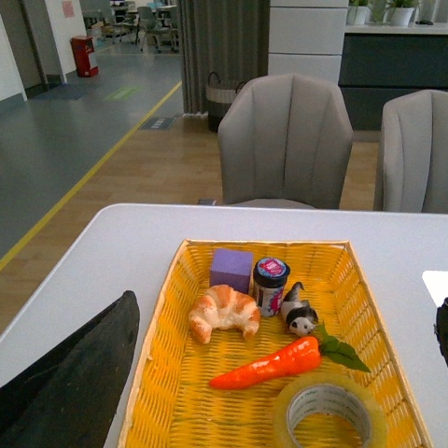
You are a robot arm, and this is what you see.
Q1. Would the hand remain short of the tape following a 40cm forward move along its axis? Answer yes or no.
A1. no

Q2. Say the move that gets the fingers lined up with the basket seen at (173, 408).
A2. 9.5cm to the left / 31.2cm down

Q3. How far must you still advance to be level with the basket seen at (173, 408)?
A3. around 18.2cm

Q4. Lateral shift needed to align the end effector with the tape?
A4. 8.0cm to the right

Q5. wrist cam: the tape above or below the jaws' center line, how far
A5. 28.5cm down

